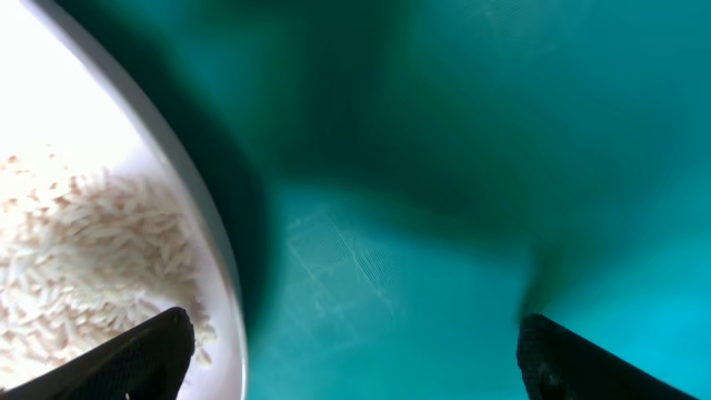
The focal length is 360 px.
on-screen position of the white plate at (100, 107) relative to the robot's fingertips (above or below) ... above
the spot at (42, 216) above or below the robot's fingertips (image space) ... above
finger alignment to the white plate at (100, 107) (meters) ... left 0.05, up 0.06
